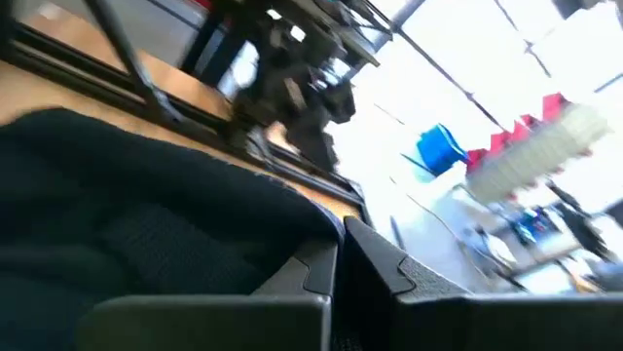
In this image, the depth of point (x=493, y=253) is roughly 3.5 m.
Relative to the camera, point (x=79, y=98) sits at a depth of 0.5 m.
Between point (x=585, y=87) and point (x=566, y=269), the one that comes first in depth is point (x=566, y=269).
